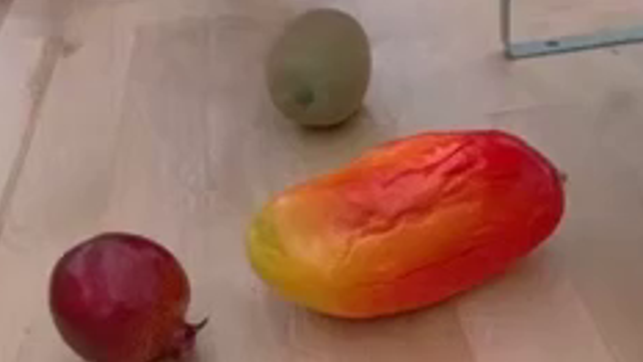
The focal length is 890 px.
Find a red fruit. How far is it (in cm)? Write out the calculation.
Position in the image: (117, 286)
Opposite edges: (56, 323), (187, 279)
Apparent size = sqrt((187 - 56)**2 + (323 - 279)**2) = 138 px
Actual size ~ 4.7 cm
Distance = focal length * actual size / apparent size = 890 * 4.7 / 138 = 30.3 cm
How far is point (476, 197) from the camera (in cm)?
32.3
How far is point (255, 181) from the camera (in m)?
0.43
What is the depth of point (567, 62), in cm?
49.8
